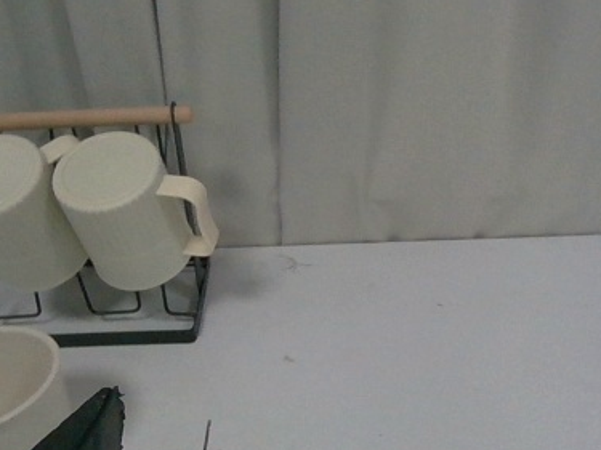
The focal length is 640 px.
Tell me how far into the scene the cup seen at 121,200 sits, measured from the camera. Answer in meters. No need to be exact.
I'd say 0.42 meters.
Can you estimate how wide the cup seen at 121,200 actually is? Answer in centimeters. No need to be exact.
About 8 centimeters, judging by the image.
